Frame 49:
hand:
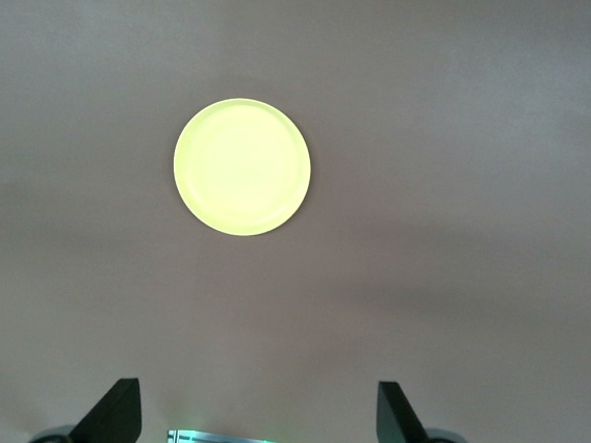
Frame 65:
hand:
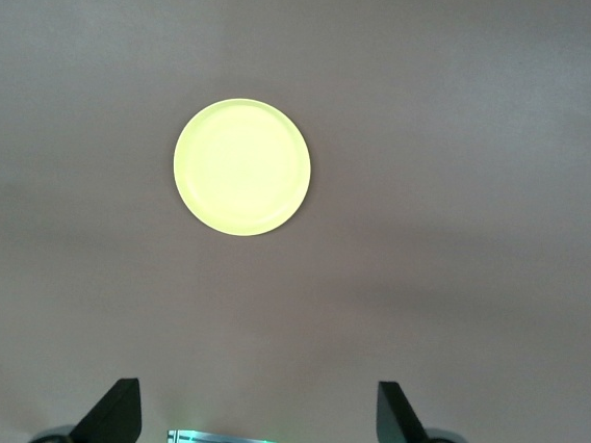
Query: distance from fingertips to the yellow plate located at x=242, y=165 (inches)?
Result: about 17.1 in
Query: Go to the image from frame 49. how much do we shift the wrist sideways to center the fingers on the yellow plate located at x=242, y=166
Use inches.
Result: left 2.0 in
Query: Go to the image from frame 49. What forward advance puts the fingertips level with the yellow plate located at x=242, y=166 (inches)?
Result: about 16.3 in
